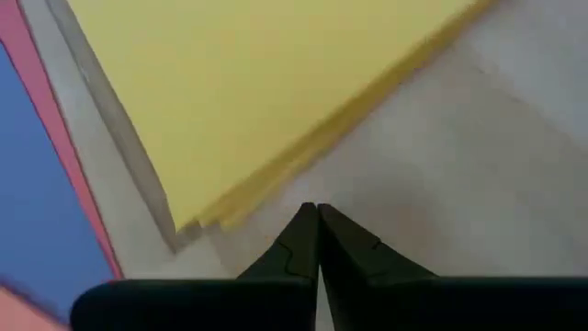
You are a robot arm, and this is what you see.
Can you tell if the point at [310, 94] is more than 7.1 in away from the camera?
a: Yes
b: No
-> b
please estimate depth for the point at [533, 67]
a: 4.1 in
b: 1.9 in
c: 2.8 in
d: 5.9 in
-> a
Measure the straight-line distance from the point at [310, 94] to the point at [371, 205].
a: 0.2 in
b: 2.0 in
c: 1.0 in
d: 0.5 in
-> b
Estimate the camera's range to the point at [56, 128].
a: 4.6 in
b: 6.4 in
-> b
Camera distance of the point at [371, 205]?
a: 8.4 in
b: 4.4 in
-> b
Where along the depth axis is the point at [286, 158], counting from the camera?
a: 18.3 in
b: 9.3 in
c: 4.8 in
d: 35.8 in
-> c
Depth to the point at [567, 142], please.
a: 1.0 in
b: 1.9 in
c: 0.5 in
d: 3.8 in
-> d
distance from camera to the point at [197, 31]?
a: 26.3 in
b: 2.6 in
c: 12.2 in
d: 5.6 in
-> d
